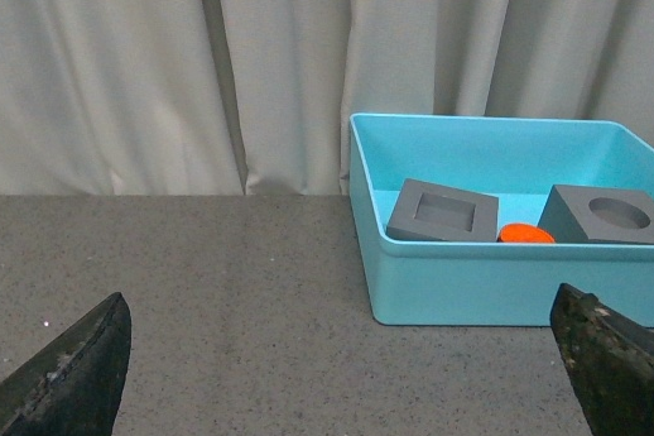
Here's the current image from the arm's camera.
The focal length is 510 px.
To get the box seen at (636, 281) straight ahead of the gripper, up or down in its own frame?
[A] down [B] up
[A]
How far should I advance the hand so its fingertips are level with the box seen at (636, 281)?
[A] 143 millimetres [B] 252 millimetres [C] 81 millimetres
[B]
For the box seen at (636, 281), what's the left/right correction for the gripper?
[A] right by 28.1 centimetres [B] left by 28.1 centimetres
[A]
